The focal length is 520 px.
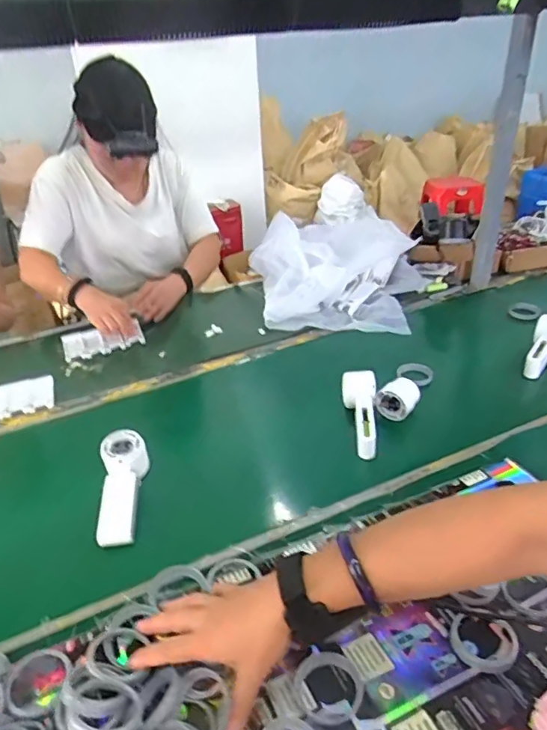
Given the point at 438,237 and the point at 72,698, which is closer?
the point at 72,698

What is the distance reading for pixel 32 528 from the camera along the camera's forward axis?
1.037m

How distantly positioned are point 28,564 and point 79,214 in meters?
0.791

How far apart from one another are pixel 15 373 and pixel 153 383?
295 mm

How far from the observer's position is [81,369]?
998mm

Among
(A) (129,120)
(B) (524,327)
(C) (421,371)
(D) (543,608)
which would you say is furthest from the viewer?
(A) (129,120)

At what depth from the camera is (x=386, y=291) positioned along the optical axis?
3.672 ft

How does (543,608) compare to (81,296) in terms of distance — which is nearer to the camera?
(543,608)

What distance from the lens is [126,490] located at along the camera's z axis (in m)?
0.677

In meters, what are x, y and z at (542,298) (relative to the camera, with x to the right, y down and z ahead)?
(0.632, -0.156, 1.233)

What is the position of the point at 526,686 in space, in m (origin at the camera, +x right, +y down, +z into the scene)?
(0.225, 0.285, 0.452)

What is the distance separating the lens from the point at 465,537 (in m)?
0.379

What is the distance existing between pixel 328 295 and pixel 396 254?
8.24 inches

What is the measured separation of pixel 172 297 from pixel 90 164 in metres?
0.386

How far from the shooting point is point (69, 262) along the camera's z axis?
4.229 ft

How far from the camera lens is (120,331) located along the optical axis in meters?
1.042

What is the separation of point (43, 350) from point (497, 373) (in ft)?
2.970

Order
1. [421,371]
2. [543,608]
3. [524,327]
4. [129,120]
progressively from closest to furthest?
[543,608]
[421,371]
[524,327]
[129,120]

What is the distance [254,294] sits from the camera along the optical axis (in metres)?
1.208

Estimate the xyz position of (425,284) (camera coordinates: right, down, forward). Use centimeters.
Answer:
(34.0, -17.9, 117.2)

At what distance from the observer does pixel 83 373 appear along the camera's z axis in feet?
3.229

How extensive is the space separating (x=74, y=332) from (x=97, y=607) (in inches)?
28.02

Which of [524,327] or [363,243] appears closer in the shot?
[524,327]
